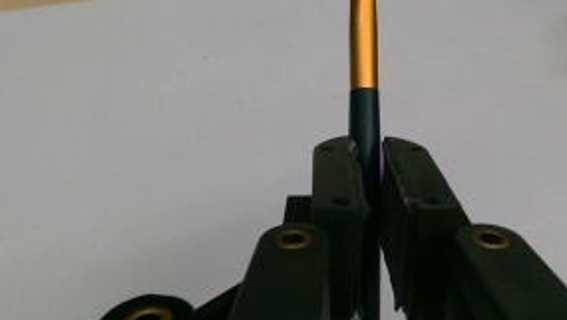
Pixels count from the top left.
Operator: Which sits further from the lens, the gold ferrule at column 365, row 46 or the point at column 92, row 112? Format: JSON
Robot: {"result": "point at column 92, row 112"}
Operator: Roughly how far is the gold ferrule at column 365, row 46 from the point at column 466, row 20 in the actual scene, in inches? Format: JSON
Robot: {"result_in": 9.0}
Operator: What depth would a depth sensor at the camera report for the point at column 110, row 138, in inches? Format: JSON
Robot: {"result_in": 9.0}
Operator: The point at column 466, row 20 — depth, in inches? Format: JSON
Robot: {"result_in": 11.6}
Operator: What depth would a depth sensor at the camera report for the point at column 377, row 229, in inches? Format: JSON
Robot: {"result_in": 3.8}
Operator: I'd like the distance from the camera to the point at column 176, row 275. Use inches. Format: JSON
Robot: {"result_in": 7.3}
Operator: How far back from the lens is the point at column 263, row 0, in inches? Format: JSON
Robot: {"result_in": 11.8}
